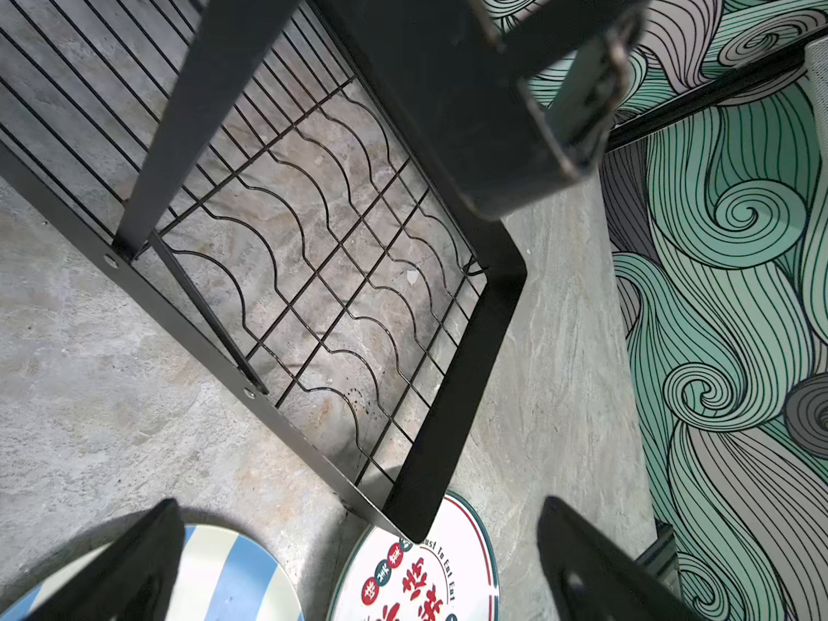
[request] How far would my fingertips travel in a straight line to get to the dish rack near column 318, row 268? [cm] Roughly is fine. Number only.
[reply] 21
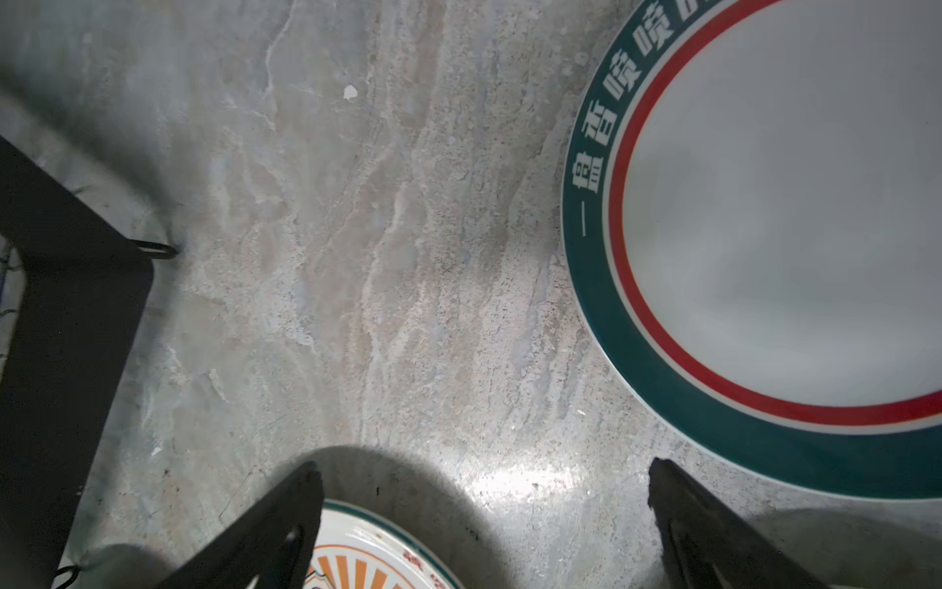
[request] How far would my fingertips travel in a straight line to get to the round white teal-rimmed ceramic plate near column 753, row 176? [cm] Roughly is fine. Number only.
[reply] 16
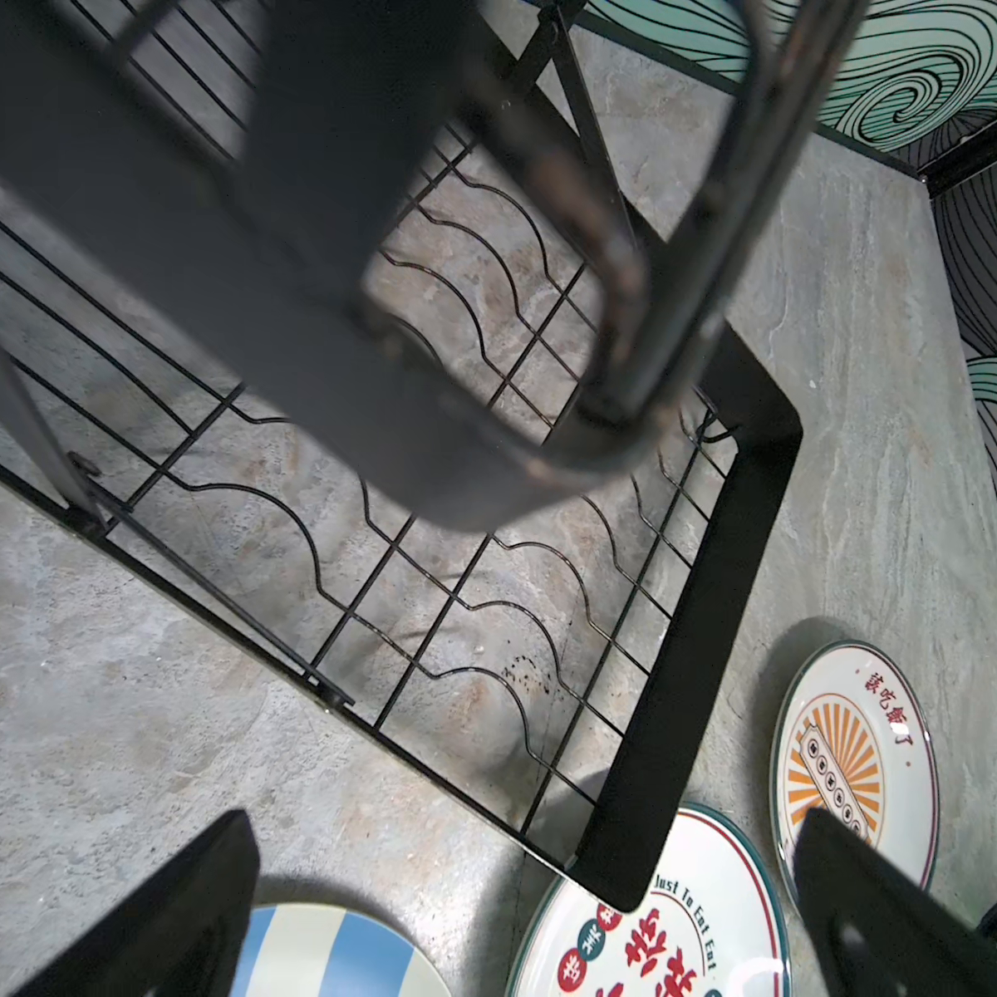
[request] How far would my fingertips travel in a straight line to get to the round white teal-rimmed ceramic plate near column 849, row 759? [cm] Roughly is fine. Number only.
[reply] 43
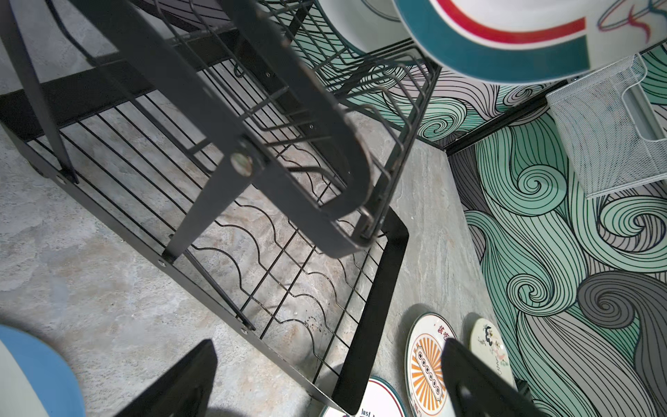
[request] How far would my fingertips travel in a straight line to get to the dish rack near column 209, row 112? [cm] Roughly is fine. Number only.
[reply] 9
